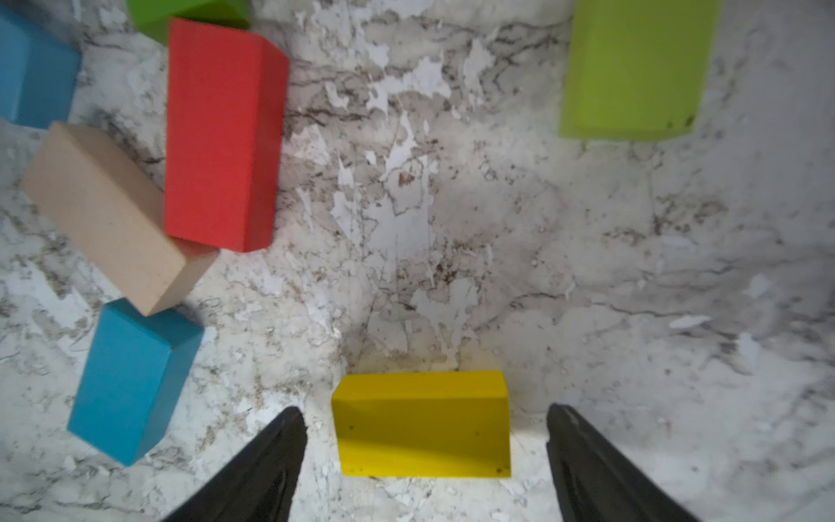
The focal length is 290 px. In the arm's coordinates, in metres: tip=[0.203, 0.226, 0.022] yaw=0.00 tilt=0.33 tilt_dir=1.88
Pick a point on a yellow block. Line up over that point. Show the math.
Yellow block: at (423, 425)
Spot straight below the gripper: (422, 421)
Gap right in the image ≈ 0.001 m
Gap up in the image ≈ -0.001 m
Image right, in the arm's axes = (cos(yaw), sin(yaw)) = (cos(0.00), sin(0.00)) = (1.000, 0.000)
Image up, in the arm's axes = (-sin(yaw), cos(yaw)) = (0.000, 1.000)
Move = gap right × image right + gap up × image up = 0.001 × (1.000, 0.000) + (-0.001) × (0.000, 1.000) = (0.001, -0.001) m
New position = tip + move = (0.203, 0.226) + (0.001, -0.001) = (0.204, 0.225) m
Distance to move = √(0.001² + (-0.001)²) = 0.001 m
Already lined up (within 0.02 m)? 0.001 < 0.02, so yes
